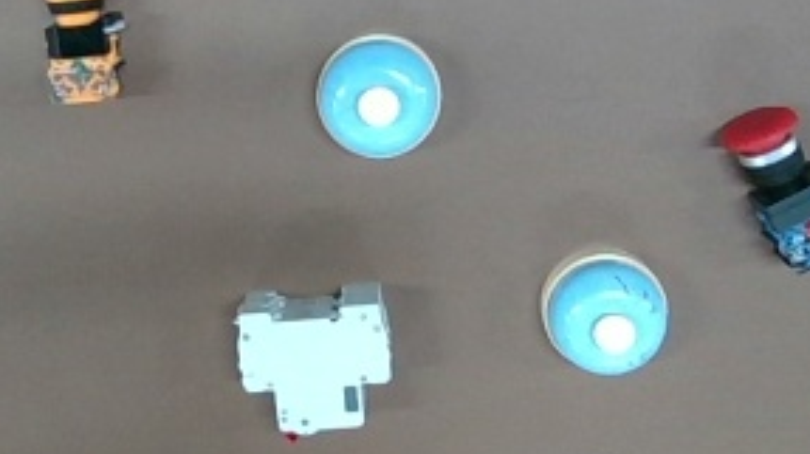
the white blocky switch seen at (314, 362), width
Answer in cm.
7.9cm.
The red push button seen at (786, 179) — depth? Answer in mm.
537mm.
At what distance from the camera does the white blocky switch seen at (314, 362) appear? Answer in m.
0.561m.
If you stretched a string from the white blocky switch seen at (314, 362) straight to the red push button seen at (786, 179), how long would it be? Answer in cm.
25.3cm.
